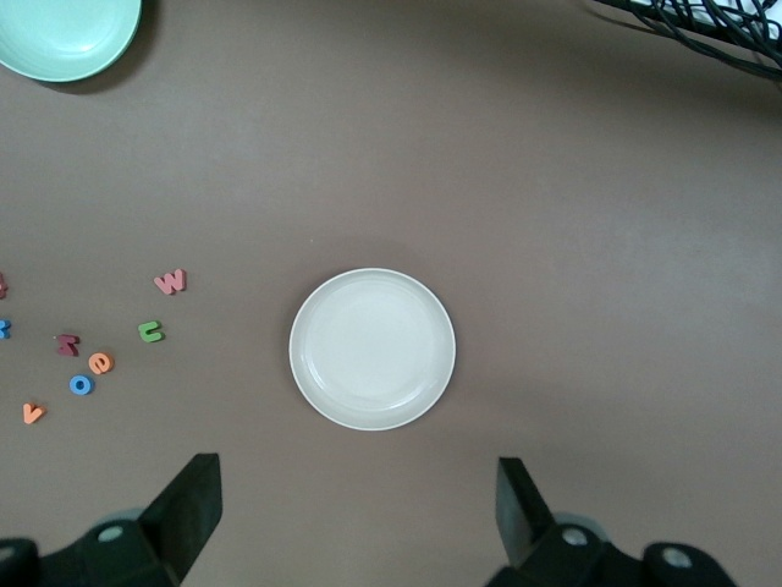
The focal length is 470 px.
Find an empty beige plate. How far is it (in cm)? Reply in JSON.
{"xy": [372, 350], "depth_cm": 58.5}
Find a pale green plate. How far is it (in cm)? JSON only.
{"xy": [69, 31], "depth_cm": 53.9}
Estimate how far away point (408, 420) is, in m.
0.58
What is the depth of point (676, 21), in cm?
55.8
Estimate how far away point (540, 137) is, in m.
0.57
